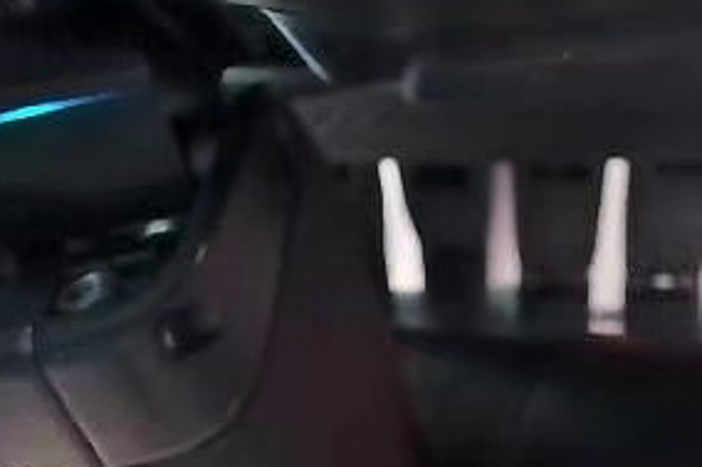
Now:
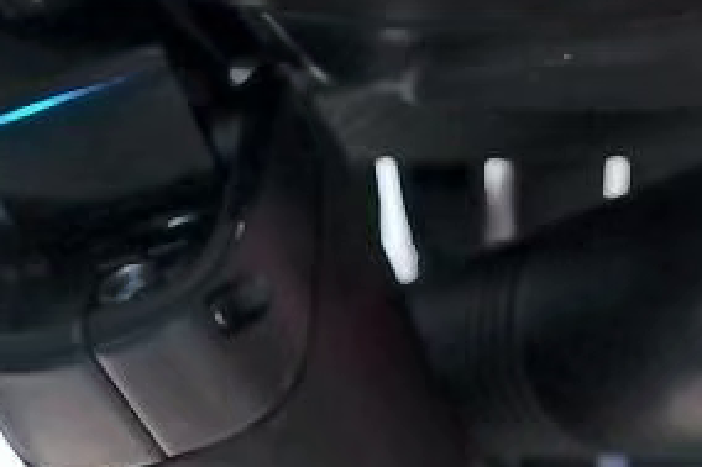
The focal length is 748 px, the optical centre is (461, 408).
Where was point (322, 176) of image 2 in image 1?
on the gripper
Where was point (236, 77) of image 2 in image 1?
on the gripper
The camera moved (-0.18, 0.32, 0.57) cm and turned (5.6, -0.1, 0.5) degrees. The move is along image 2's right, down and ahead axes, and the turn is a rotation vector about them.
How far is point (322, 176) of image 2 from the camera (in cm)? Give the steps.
Match in image 1: it moves with the camera, so can't triangulate
Depth by eye ~ 6.1 cm
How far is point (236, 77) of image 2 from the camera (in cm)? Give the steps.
Match in image 1: it moves with the camera, so can't triangulate
Depth by eye ~ 5.8 cm
